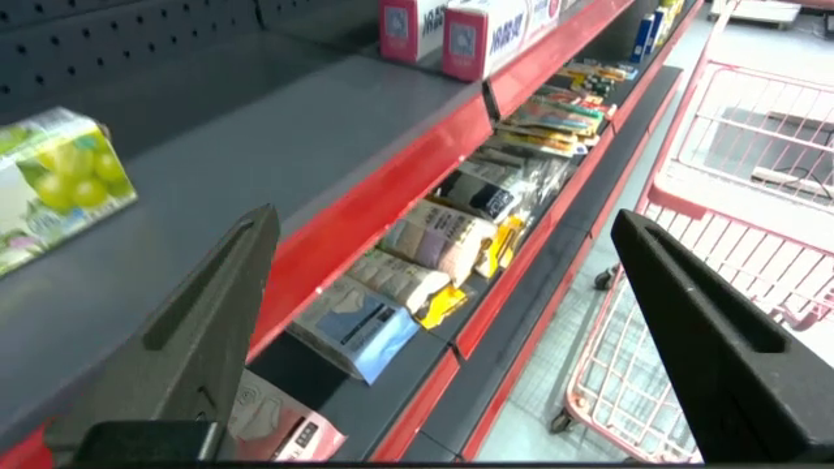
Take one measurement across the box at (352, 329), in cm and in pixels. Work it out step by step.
Physical size ~ 11.7 cm
Endpoints: (329, 360), (379, 295)
Size in pixels = sqrt((379 - 329)**2 + (360 - 295)**2) = 82 px
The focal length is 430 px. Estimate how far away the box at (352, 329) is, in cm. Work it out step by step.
Depth = focal length * physical size / size in pixels = 430 * 11.7 / 82 = 61.4 cm
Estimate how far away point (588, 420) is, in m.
0.928
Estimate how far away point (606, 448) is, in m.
1.019
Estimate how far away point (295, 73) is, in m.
0.376
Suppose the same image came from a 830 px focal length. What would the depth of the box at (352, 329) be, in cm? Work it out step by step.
Depth = focal length * physical size / size in pixels = 830 * 11.7 / 82 = 118.4 cm
